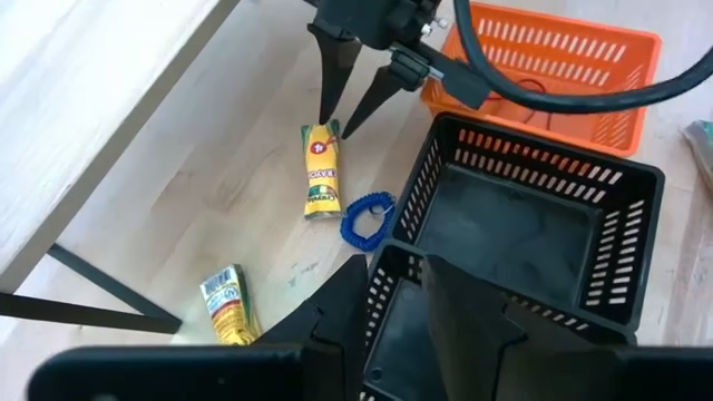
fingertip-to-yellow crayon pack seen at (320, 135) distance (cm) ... 23.5
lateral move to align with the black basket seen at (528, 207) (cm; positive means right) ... 12.6
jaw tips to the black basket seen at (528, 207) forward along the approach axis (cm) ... 17.6
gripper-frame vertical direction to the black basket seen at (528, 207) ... down
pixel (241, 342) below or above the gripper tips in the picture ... below
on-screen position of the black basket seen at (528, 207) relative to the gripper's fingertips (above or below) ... above
